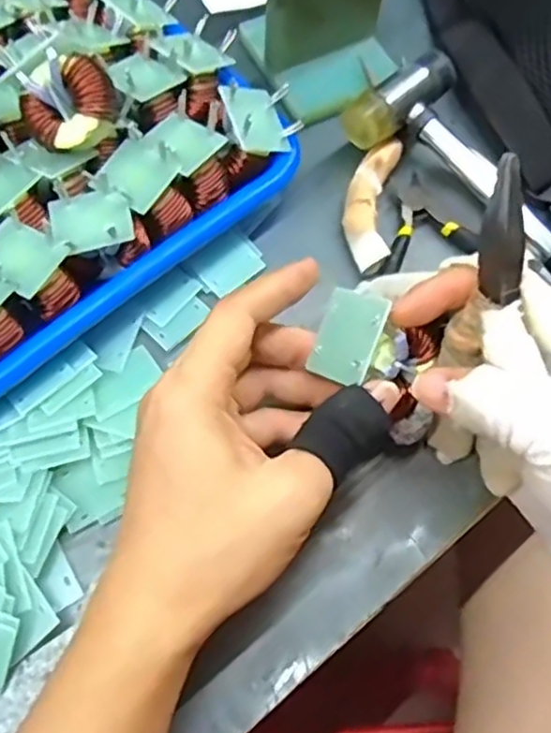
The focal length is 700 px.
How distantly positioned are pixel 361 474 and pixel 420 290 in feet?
0.300

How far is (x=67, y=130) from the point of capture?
0.296 metres

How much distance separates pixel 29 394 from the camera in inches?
11.84

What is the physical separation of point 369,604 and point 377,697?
79.6 centimetres

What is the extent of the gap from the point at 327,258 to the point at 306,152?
6.9 centimetres

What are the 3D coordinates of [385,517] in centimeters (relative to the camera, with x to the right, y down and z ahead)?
(4.8, 6.6, 30.6)

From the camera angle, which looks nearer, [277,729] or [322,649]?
[322,649]

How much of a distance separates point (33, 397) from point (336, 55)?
0.802 feet

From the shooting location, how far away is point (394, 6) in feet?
1.396

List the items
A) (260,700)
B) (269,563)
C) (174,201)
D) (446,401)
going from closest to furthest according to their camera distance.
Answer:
(269,563) → (446,401) → (260,700) → (174,201)

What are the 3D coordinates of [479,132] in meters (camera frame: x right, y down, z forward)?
(0.110, -0.127, 0.377)

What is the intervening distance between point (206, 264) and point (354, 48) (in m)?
0.153

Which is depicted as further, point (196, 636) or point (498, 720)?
point (498, 720)

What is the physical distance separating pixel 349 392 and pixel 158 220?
0.417 feet

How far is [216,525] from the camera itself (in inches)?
8.66

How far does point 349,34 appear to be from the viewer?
37.6 cm

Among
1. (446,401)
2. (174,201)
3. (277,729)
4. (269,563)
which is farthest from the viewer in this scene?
(277,729)

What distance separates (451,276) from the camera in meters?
0.263

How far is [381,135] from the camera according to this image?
1.122 feet

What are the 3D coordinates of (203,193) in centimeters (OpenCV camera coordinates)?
(-3.4, -8.1, 32.4)

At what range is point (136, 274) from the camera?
0.312 meters

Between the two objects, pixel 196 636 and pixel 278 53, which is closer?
pixel 196 636

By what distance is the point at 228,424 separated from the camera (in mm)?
235
